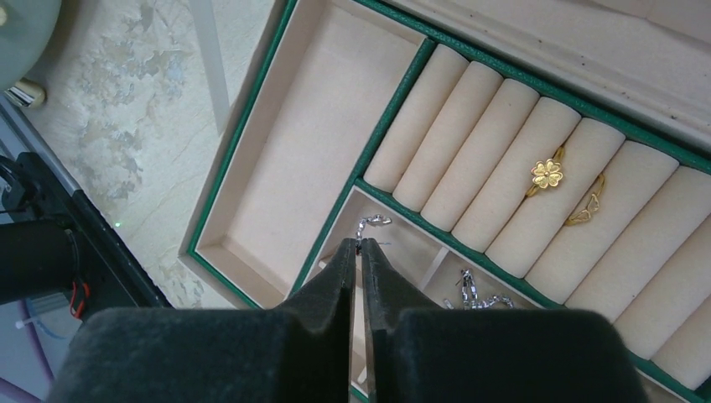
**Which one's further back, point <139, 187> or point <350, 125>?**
point <139, 187>

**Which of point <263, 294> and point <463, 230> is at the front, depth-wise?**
point <463, 230>

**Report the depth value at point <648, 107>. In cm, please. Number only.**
11.5

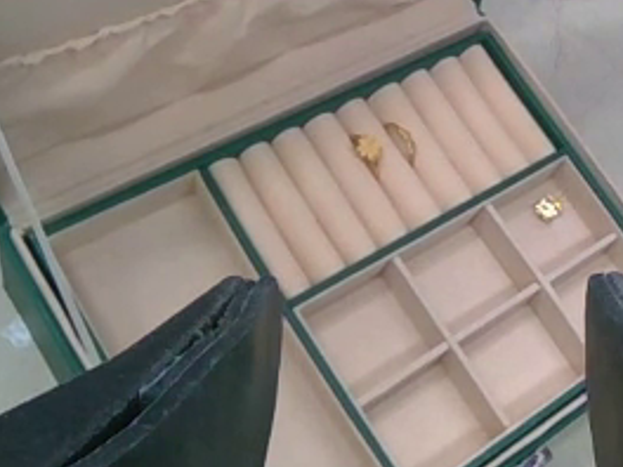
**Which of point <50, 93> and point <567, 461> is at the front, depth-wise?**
point <50, 93>

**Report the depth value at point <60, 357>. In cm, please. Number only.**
38.5

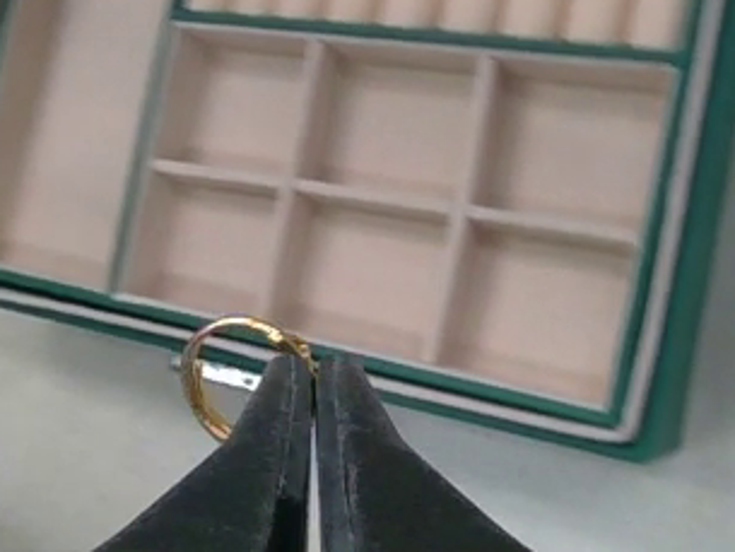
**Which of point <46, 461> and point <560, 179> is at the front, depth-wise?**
point <560, 179>

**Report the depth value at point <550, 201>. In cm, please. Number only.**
26.9

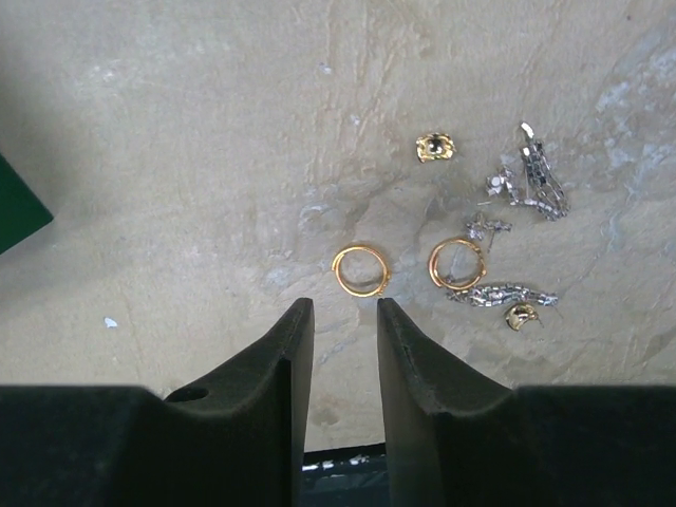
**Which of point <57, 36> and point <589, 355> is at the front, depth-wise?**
point <57, 36>

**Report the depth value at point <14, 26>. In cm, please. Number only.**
15.2

